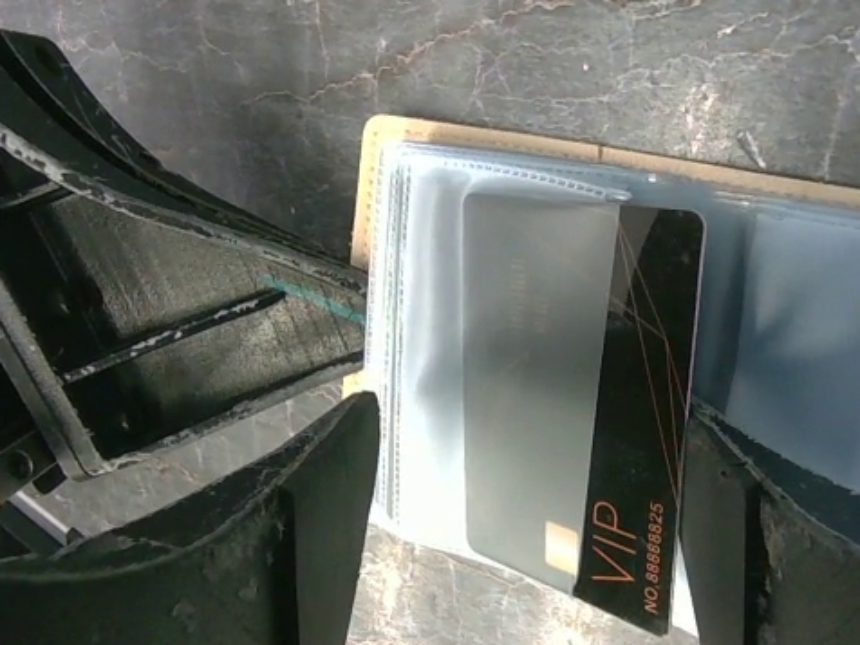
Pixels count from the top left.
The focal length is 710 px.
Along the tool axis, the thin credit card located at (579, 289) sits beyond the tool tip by 1 centimetre.
